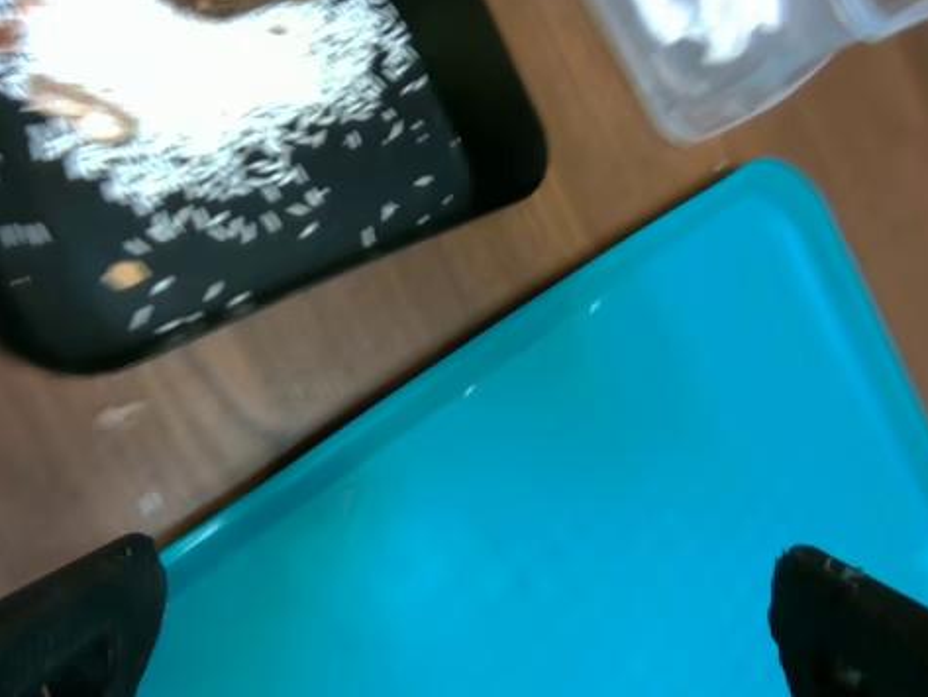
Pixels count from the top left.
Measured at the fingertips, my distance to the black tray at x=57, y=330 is 6.2 inches.
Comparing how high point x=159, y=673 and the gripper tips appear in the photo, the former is lower.
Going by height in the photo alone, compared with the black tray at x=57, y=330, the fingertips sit lower.
